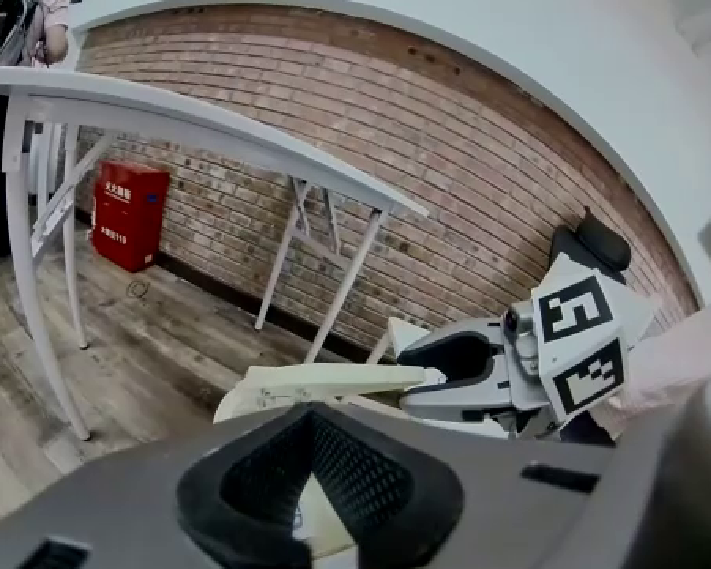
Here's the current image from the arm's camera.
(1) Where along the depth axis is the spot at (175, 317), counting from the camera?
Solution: 82.9 cm
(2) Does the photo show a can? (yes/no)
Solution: No
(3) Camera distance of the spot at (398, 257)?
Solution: 101.4 cm
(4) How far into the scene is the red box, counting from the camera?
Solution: 77.9 cm
